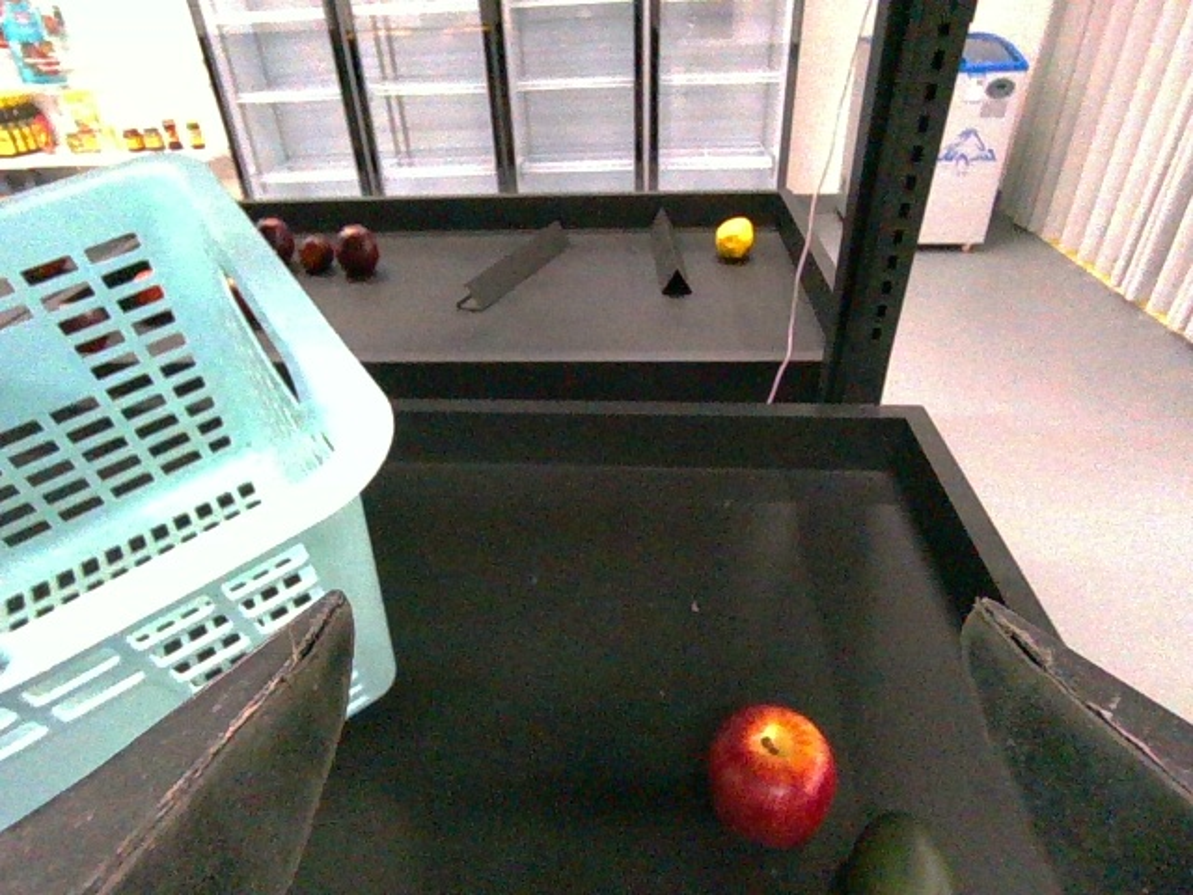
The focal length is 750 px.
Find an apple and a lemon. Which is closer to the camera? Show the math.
Apple: at (768, 772), depth ≈ 44.3 cm
Lemon: at (737, 235), depth ≈ 131.2 cm
Compare the depths: 44.3 < 131.2
Answer: apple
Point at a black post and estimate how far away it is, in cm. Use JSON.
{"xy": [886, 207], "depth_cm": 67.7}
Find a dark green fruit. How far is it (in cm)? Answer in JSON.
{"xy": [899, 864], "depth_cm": 41.4}
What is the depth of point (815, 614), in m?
0.642
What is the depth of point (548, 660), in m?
0.603
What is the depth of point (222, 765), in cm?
7.0
